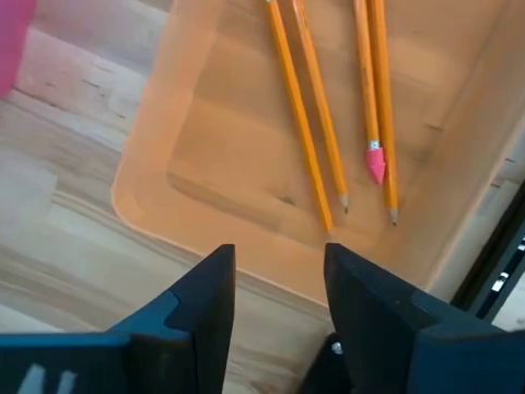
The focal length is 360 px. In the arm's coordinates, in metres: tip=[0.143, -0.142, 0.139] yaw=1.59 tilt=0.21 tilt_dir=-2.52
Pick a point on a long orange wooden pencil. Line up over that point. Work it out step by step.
Long orange wooden pencil: at (381, 72)
Going straight down, the gripper lands at: (290, 184)
Offset right in the image ≈ 0.057 m
Offset up in the image ≈ 0.077 m
Image right, in the arm's axes = (cos(yaw), sin(yaw)) = (cos(1.59), sin(1.59)) = (-0.019, 1.000)
Image up, in the arm's axes = (-sin(yaw), cos(yaw)) = (-1.000, -0.019)
Move = offset right × image right + offset up × image up = 0.057 × (-0.019, 1.000) + 0.077 × (-1.000, -0.019) = (-0.078, 0.056) m
New position = tip + move = (0.143, -0.142) + (-0.078, 0.056) = (0.065, -0.086) m
Distance to move = √((-0.078)² + 0.056²) = 0.096 m
Lined up already (within 0.02 m)? 0.096 ≥ 0.02, so no
